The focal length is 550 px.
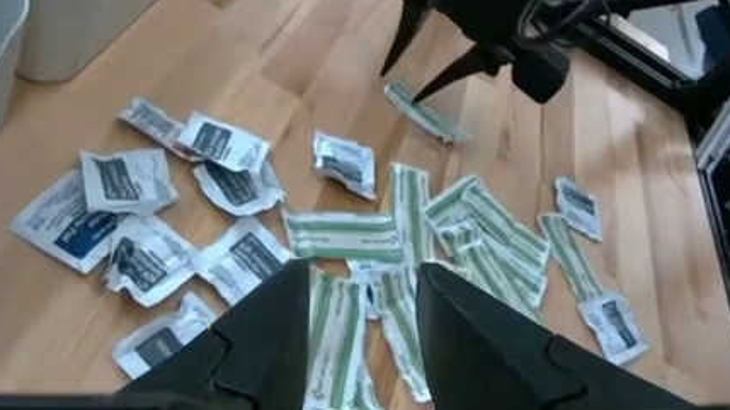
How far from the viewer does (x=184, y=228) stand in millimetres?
314

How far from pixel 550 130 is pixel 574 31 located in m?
0.216

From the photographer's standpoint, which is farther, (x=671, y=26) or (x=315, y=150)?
(x=671, y=26)

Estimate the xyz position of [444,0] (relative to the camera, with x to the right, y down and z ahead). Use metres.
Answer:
(0.054, -0.140, 0.382)

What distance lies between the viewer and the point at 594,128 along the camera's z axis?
2.060 feet

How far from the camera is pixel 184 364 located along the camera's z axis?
64 millimetres

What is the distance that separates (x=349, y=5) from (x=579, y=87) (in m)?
0.304

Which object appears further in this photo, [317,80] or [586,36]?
[586,36]

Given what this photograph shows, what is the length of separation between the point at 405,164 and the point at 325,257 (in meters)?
0.126

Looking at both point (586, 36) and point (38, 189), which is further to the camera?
point (586, 36)

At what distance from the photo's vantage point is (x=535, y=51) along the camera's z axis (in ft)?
1.395

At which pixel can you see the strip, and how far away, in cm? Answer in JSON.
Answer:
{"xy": [419, 111], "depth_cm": 48.9}

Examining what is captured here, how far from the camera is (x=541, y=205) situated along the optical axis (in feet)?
1.633

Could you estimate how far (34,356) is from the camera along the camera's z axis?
0.789 ft

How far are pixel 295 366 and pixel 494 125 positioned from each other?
485 millimetres

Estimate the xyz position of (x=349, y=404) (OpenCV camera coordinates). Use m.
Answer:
(-0.009, 0.108, 0.300)

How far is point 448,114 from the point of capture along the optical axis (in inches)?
20.00

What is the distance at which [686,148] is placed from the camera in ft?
2.344
